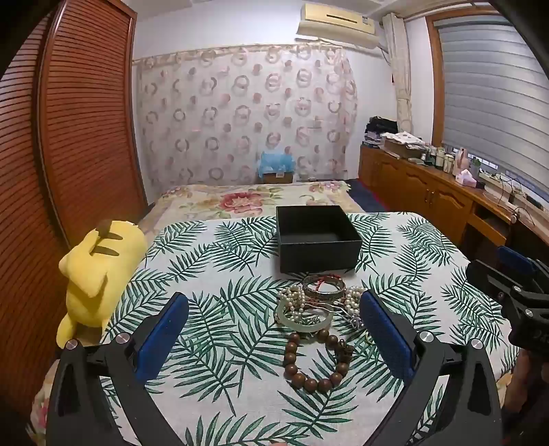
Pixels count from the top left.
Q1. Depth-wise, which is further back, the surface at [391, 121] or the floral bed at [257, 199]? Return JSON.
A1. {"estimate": "surface at [391, 121]"}

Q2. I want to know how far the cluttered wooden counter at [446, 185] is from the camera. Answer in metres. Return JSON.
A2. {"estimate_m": 1.068}

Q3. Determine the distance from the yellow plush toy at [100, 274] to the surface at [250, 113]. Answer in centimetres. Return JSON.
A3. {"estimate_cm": 196.1}

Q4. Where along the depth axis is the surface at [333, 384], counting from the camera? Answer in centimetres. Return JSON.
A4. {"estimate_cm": 17.1}

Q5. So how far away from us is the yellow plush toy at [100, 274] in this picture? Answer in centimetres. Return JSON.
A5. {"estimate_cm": 40.5}

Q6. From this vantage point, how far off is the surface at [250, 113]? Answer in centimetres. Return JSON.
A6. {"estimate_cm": 185.0}

